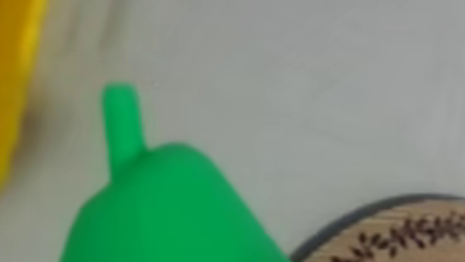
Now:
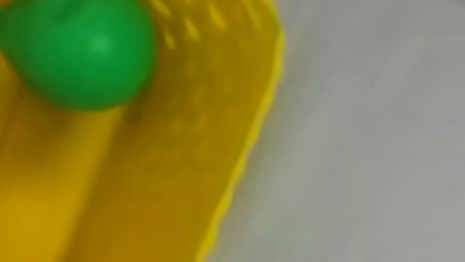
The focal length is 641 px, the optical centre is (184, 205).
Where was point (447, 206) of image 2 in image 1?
[332, 34]
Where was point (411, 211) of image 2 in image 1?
[294, 42]
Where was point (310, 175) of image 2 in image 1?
[186, 21]
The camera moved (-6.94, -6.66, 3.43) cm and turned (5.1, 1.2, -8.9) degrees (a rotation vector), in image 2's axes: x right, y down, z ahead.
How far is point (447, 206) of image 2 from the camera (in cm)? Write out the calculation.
Match in image 1: (332, 34)
Lens distortion: too large to triangulate
Depth by eye ~ 41.2 cm
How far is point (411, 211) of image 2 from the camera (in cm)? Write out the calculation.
Match in image 1: (294, 42)
Lens distortion: too large to triangulate
Depth by eye ~ 40.6 cm
